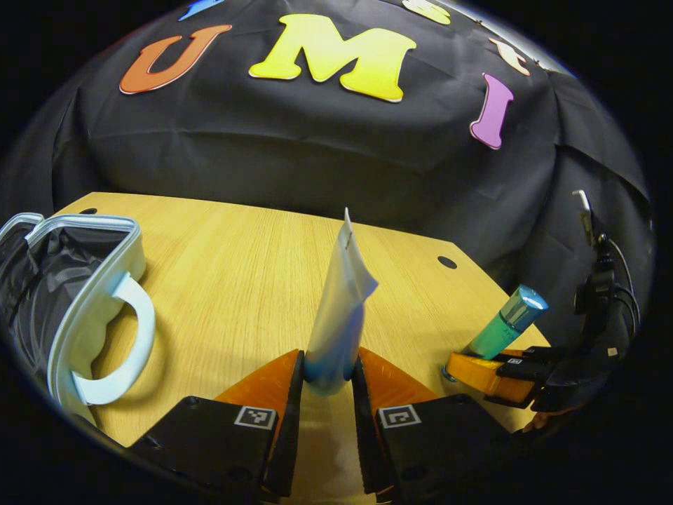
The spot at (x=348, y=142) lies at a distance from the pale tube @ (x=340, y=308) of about 17.4 in.
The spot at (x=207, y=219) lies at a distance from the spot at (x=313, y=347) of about 14.9 in.
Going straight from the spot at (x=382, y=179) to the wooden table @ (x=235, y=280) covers 15.8 in.
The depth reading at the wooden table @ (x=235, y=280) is 10.1 in.
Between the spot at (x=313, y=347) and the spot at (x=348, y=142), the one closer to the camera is the spot at (x=313, y=347).
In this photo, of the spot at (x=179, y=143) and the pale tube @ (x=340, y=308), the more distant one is the spot at (x=179, y=143).
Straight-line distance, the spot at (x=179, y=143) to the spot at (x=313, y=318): 19.8 in.
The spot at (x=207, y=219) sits 14.8 in from the camera.
